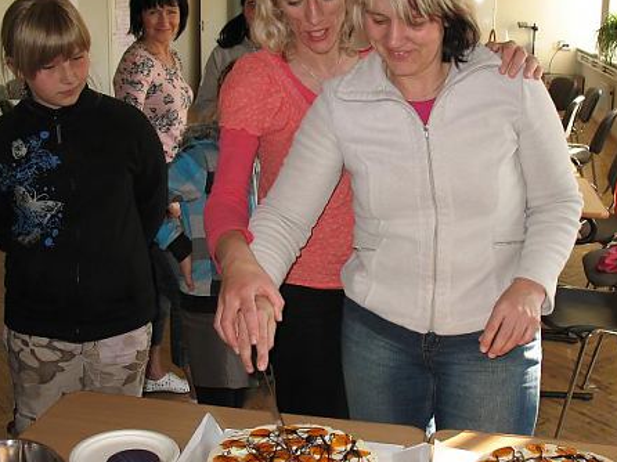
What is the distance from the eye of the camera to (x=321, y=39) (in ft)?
5.70

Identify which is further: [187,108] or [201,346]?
[187,108]

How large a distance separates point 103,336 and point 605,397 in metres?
2.23

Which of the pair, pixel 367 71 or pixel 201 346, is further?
pixel 201 346

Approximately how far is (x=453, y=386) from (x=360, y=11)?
0.68 m

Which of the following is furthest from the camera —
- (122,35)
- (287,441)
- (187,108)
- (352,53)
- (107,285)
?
(122,35)

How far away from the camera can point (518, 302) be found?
54.8 inches

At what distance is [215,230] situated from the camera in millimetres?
1536

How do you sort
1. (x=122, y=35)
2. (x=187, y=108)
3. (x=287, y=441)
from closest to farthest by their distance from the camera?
1. (x=287, y=441)
2. (x=187, y=108)
3. (x=122, y=35)

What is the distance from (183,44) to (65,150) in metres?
10.5

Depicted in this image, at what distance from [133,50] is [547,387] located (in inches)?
85.0

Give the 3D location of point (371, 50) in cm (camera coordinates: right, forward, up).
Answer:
(12, 172, 36)

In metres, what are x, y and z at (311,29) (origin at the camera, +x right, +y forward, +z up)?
(0.01, 1.72, 0.40)

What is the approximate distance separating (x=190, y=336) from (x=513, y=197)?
1.18 m

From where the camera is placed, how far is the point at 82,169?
6.67 feet

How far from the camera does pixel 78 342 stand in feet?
6.85

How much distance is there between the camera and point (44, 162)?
6.61ft

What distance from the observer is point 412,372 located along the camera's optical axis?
1.58 metres

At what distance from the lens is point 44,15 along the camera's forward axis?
200 centimetres

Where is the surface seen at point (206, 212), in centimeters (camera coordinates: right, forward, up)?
(-19, 159, 3)

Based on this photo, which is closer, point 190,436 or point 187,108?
point 190,436

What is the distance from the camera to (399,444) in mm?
1375

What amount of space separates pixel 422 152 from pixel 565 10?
12.3 meters
